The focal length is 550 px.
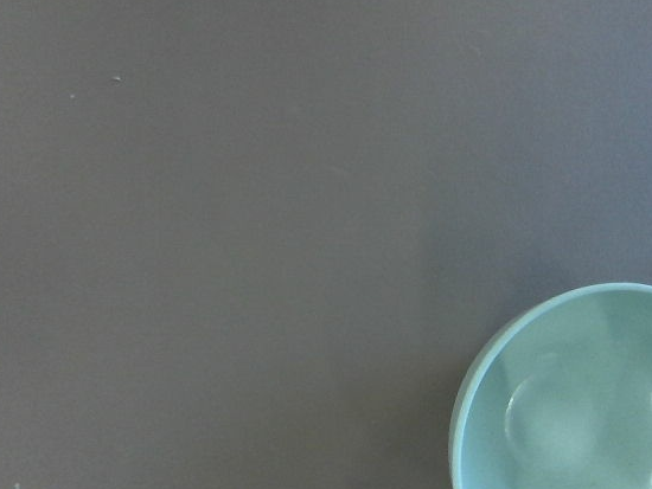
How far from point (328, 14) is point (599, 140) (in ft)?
0.48

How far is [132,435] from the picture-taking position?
24.8cm

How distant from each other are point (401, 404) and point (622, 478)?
110 mm

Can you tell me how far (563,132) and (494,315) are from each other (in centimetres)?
9.7

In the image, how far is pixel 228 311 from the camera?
255 millimetres

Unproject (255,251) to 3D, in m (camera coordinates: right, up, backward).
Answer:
(-0.033, -0.003, -0.258)

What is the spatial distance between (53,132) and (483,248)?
0.678 ft

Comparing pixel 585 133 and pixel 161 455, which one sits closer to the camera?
pixel 161 455

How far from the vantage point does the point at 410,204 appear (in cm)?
26.4

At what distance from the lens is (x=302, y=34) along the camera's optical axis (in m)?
0.27

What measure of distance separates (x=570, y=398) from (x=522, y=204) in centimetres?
9.5

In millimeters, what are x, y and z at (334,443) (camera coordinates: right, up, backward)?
(4, -92, -252)

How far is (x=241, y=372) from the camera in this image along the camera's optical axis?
0.25 m

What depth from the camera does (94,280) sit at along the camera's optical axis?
253mm

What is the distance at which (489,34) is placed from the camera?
0.27m

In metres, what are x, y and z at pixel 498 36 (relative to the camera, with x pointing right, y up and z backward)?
(0.085, 0.103, -0.273)

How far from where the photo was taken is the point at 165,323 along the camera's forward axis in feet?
0.83

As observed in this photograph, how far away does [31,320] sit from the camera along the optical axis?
0.820 ft

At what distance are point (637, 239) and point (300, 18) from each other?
0.20m
